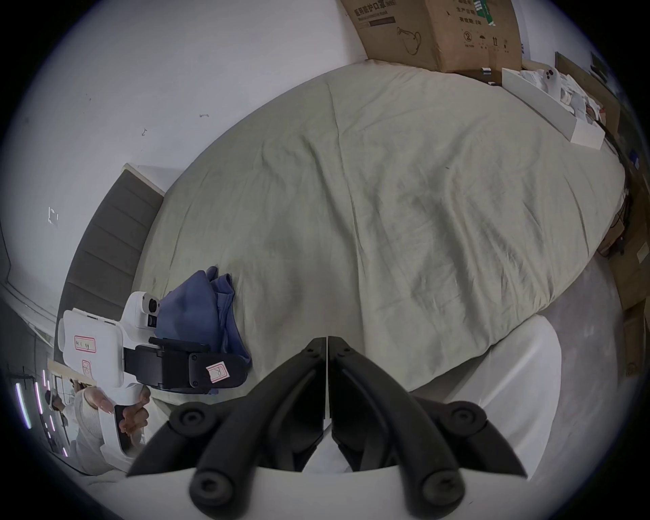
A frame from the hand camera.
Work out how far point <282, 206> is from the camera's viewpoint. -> 28.3 cm
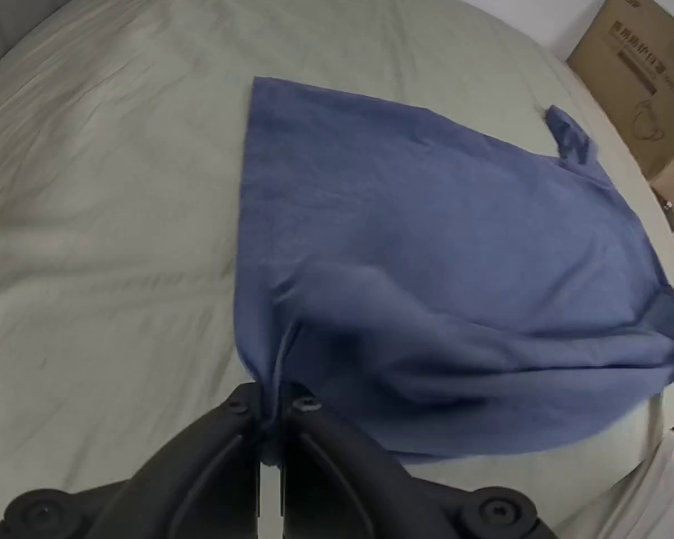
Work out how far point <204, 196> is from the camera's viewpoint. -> 20.0 cm
